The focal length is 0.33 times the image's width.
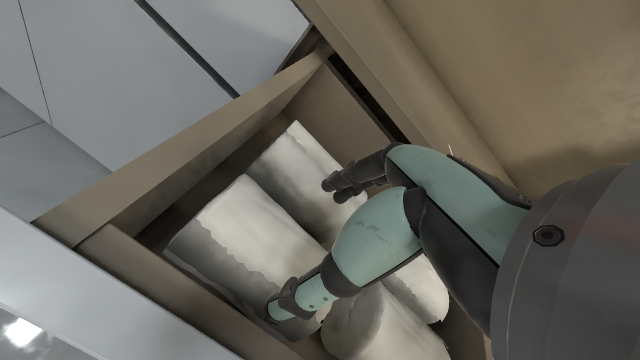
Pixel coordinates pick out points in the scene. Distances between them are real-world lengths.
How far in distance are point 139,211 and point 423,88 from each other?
404mm

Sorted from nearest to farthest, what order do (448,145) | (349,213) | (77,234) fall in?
(77,234), (349,213), (448,145)

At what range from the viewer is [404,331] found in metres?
0.215

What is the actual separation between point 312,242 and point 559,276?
0.170 meters

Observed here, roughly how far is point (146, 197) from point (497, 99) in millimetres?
619

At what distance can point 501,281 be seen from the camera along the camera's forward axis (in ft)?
0.141

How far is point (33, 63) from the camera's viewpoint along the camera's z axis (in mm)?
488

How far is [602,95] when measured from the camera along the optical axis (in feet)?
1.393

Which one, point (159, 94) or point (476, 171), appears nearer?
point (476, 171)

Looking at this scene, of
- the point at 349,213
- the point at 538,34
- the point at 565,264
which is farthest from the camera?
the point at 538,34

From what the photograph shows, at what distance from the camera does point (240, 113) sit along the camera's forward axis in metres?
0.164

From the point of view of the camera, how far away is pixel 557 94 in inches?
17.58

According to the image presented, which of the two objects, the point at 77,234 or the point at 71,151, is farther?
the point at 71,151

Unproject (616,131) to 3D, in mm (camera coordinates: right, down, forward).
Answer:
(577, -94, 449)

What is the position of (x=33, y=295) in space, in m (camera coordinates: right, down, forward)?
(-0.081, 0.033, 0.066)

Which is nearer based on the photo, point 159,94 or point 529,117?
point 159,94

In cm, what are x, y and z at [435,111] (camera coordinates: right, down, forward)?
(18.4, -10.9, 36.7)

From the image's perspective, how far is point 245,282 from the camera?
15.3cm

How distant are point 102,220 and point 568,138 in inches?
28.82

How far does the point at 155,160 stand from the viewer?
0.117 meters

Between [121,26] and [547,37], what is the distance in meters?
0.698

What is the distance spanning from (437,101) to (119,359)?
1.543 feet

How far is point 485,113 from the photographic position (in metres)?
0.511
